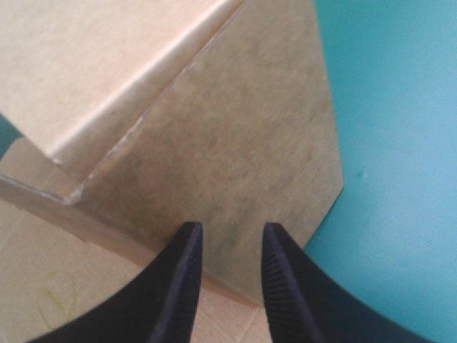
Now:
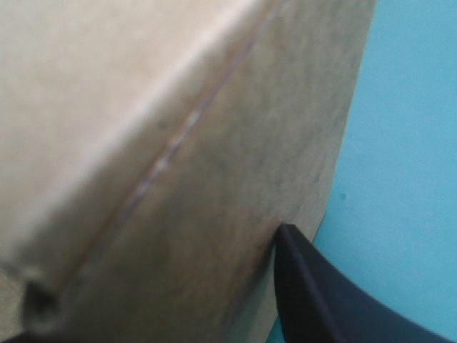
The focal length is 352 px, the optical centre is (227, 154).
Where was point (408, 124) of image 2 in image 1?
[417, 109]
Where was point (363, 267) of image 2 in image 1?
[358, 230]
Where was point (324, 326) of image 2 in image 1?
on the gripper
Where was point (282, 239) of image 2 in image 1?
on the gripper
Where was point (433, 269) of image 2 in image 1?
[420, 236]
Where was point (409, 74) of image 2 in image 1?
[424, 64]
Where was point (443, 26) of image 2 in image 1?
out of view
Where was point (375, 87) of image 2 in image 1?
[391, 75]
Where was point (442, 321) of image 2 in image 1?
[422, 280]
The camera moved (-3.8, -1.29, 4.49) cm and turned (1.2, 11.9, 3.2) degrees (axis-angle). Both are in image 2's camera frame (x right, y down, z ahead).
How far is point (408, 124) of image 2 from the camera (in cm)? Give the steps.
Match in image 1: (417, 109)
Lens distortion: small
Without the rotation = (417, 109) rotated by (-1.2, -11.9, -3.2) degrees = (328, 112)
Parallax in x = 328 - 408 = -80 px
Pixels from centre = 328 - 227 = 101 px
Depth = (focal length * move right - pixels from centre * move ahead) / parallax = (352 * (-3.8) - 101 * 4.49) / (-80) = (-1337.6 - 453.49) / (-80) = -1791.09 / (-80) = 22.4 cm
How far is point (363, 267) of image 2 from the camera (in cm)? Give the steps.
Match in image 1: (358, 230)
Lens distortion: small
Without the rotation = (358, 230) rotated by (-1.2, -11.9, -3.2) degrees = (284, 228)
Parallax in x = 284 - 363 = -79 px
Pixels from centre = 284 - 227 = 57 px
Depth = (focal length * move right - pixels from centre * move ahead) / parallax = (352 * (-3.8) - 57 * 4.49) / (-79) = (-1337.6 - 255.93) / (-79) = -1593.53 / (-79) = 20.2 cm
